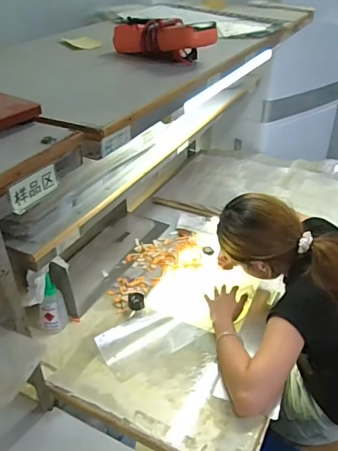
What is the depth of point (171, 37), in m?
0.69
